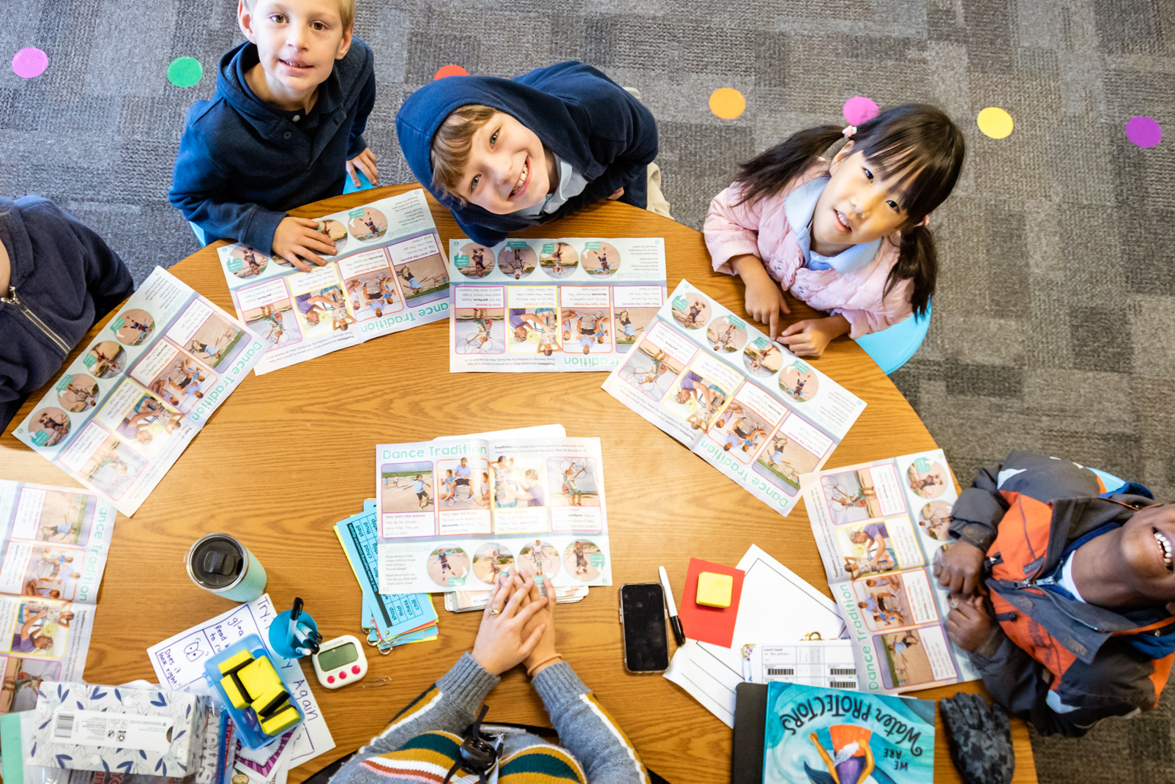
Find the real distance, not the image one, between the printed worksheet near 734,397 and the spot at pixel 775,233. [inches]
~12.4 inches.
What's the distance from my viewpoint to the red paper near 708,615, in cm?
~159.4 centimeters.
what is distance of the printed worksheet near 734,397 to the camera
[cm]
~170.7 centimeters.
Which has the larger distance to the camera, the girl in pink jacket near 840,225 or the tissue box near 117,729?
The girl in pink jacket.
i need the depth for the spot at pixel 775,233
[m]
~1.777 meters.
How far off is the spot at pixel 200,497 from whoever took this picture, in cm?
~164.5 centimeters.
